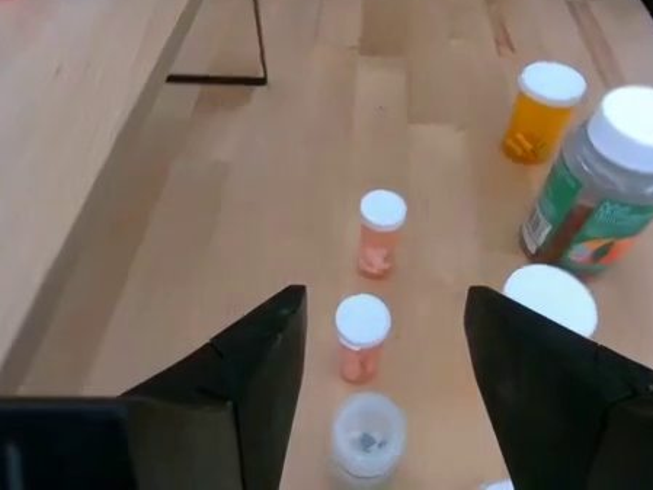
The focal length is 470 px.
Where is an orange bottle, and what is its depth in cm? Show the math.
Location: (551, 83)
Opposite edges: (514, 160), (562, 64)
Size in the image = √((562 − 514)² + (160 − 64)²) = 107 px
True size ≈ 8.1 cm
Depth = focal length × true size ÷ size in the image = 470 × 8.1 ÷ 107 = 35.6 cm
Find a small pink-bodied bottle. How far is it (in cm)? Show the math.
Location: (361, 316)
Opposite edges: (341, 338), (384, 338)
Size in the image = 384 − 341 = 43 px
True size ≈ 2.1 cm
Depth = focal length × true size ÷ size in the image = 470 × 2.1 ÷ 43 = 23.0 cm
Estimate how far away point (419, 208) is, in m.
0.36
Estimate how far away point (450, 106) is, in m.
0.44
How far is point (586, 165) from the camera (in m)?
0.26
